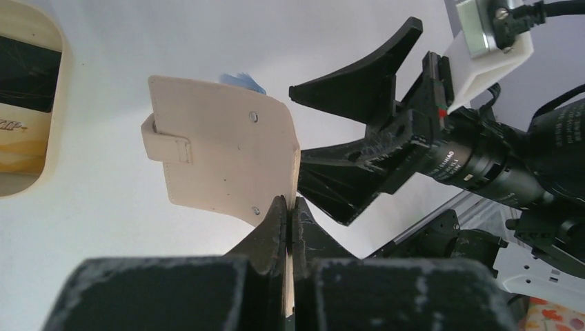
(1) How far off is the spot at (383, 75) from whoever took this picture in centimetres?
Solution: 24 centimetres
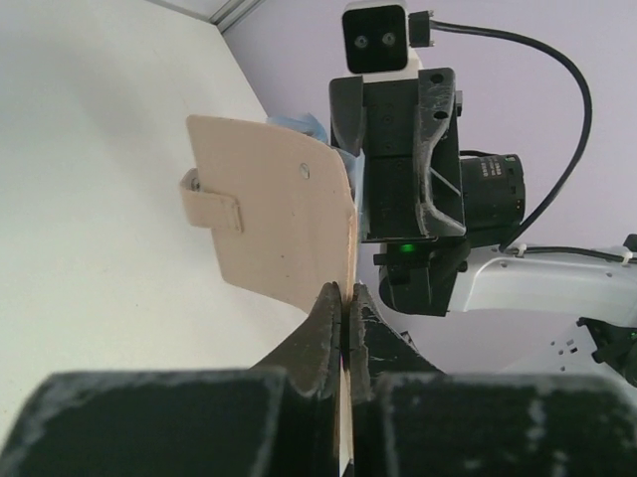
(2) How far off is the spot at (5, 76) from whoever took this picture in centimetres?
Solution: 41 centimetres
